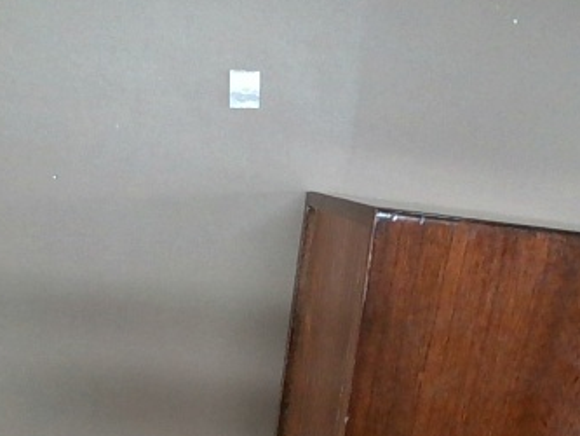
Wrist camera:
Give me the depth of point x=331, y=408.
That's 15.2 inches.
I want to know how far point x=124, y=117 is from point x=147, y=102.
Looks like 0.9 inches.
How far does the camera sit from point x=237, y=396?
Estimated at 22.0 inches.
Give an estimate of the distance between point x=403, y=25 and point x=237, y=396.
Around 13.0 inches, point to point.
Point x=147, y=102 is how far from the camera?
20.7 inches or so.
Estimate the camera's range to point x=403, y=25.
Maybe 21.9 inches.
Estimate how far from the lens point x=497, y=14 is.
Depth: 22.4 inches.
